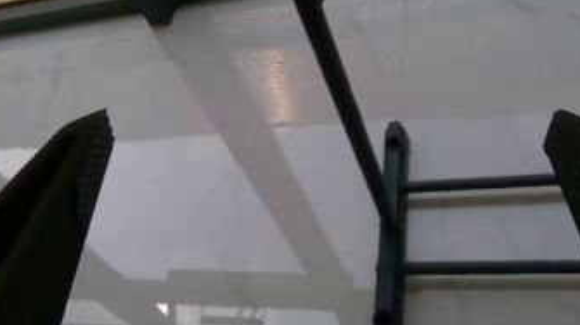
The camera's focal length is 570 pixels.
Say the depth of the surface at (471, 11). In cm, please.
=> 111.4 cm or so.
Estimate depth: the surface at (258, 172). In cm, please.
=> 103.5 cm or so.
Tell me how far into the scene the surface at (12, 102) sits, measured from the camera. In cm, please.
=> Around 139.3 cm.
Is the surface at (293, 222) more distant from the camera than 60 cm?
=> yes
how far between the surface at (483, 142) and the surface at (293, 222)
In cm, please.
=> About 33.6 cm.
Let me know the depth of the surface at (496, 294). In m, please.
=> Maybe 0.778 m.
